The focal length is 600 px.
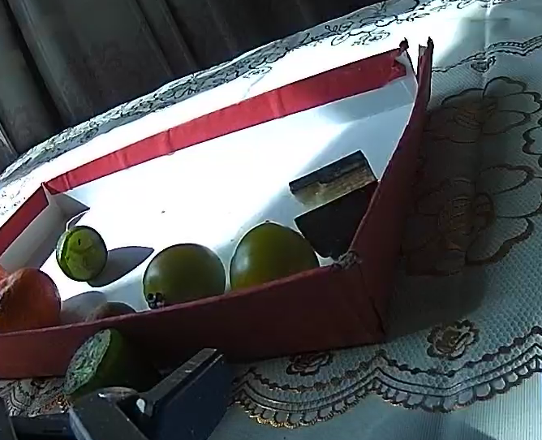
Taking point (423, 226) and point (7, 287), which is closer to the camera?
point (423, 226)

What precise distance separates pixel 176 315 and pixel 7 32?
810 mm

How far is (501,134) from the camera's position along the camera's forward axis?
0.886 ft

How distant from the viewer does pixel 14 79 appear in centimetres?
86.4

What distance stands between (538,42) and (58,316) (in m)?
0.328

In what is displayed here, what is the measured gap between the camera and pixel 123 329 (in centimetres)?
22.2

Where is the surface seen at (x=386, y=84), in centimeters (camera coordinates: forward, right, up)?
(33.5, 6.4, 7.7)

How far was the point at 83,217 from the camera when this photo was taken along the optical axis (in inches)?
17.72

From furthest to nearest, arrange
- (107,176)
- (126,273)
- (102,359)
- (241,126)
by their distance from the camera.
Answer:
(107,176) > (241,126) > (126,273) > (102,359)

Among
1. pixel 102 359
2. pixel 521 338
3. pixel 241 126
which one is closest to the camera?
pixel 521 338

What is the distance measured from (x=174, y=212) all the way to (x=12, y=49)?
65.0 centimetres

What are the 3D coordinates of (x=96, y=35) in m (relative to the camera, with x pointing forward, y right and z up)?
(0.936, -0.293, 0.295)

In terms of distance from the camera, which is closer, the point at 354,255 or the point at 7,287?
the point at 354,255

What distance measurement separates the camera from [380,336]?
0.645 ft

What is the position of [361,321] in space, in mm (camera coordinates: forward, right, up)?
(192, 29, -33)

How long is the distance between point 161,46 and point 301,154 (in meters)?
0.740

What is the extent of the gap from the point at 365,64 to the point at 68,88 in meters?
0.672

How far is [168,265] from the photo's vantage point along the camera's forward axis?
249mm

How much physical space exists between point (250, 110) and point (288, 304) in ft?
0.676

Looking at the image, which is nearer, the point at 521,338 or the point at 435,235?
the point at 521,338

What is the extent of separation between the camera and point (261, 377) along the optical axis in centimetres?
21.3

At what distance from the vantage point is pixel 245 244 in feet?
0.748

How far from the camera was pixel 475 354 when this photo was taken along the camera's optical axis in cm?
17.2
